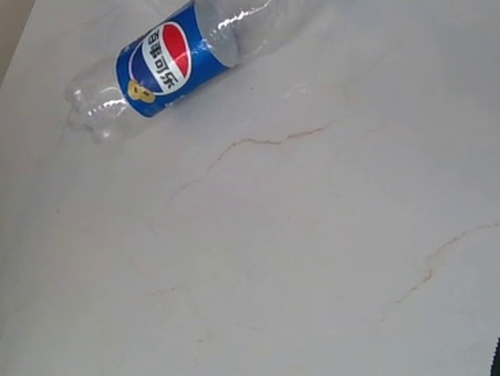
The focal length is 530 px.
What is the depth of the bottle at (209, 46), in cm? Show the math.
True span ≈ 5.2 cm
Edge pixels: (184, 5), (224, 71)
Apparent span = √((224 − 184)² + (71 − 5)²) = 77 px
Depth = focal length × true span / apparent span = 530 × 5.2 / 77 = 35.8 cm
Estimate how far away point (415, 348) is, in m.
0.245
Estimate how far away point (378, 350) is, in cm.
25.5
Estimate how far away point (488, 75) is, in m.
0.267
